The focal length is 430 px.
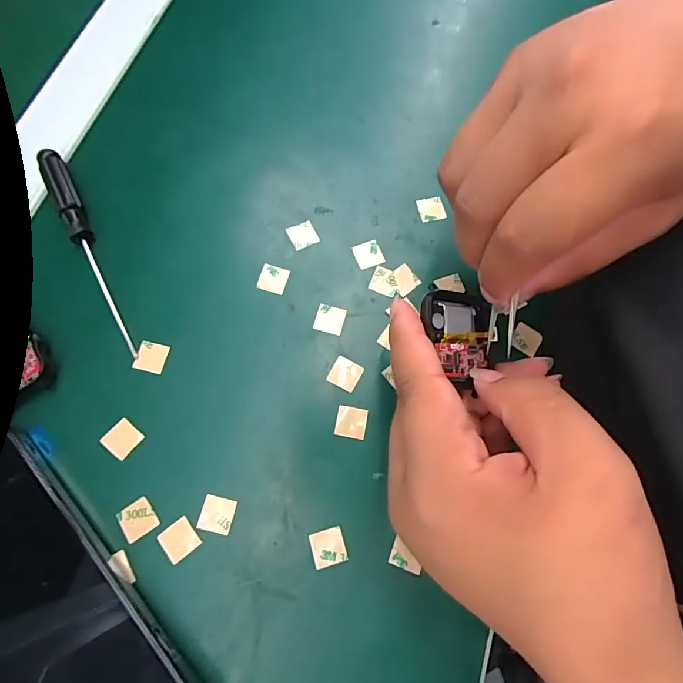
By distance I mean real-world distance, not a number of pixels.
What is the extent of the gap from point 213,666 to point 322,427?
11.3 cm

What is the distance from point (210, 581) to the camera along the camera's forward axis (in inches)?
7.74

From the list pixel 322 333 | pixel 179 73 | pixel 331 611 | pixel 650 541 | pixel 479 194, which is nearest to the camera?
pixel 650 541

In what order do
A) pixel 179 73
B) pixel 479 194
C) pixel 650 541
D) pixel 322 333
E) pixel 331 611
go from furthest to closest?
pixel 179 73, pixel 322 333, pixel 331 611, pixel 479 194, pixel 650 541

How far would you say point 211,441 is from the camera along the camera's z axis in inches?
8.46

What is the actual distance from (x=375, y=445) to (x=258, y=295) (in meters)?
0.102

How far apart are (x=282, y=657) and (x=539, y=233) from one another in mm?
202

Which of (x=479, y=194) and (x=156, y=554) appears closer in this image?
(x=479, y=194)

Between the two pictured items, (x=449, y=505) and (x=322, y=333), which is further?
(x=322, y=333)

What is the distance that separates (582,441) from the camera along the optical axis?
0.477ft

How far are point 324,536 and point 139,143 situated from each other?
0.251m

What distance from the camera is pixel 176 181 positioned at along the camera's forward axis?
26.1cm

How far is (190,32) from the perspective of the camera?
0.293m

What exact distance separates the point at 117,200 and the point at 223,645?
239 mm

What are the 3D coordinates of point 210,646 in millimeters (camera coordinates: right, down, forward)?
(-58, 134, 190)

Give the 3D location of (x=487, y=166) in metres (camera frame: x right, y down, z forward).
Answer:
(0.052, -0.063, 0.155)

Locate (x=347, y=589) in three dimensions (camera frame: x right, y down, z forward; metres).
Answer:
(0.003, 0.114, 0.197)

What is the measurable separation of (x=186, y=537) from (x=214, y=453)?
1.54 inches

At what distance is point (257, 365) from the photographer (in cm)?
22.8

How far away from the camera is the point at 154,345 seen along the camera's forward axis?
227mm

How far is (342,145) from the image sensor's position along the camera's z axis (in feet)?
0.910

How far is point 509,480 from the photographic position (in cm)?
14.2
